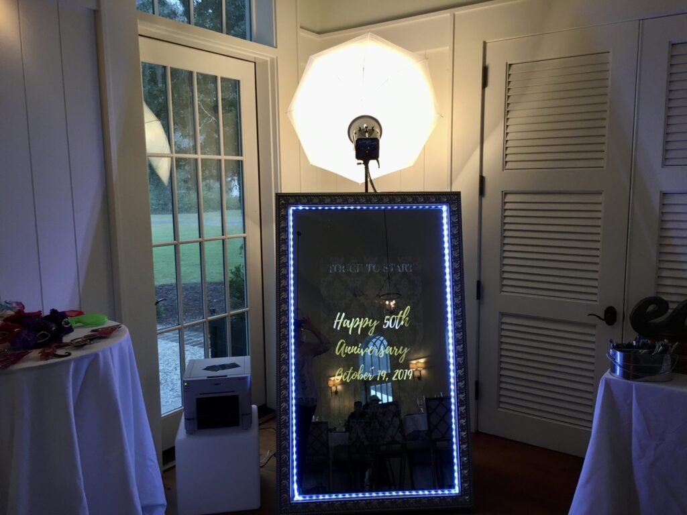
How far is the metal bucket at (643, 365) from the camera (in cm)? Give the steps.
Edge pixels: (609, 364), (672, 368)
Real size ≈ 28.7 cm
Apparent size = √((672 − 609)² + (368 − 364)²) = 63 px
Focal length ≈ 580 px
Distance from the camera = focal length × real size / apparent size = 580 × 28.7 / 63 = 264.2 cm
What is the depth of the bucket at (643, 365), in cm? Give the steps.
Edge pixels: (609, 363), (672, 369)
Real size ≈ 28.6 cm
Apparent size = √((672 − 609)² + (369 − 363)²) = 63 px
Distance from the camera = focal length × real size / apparent size = 580 × 28.6 / 63 = 263.3 cm
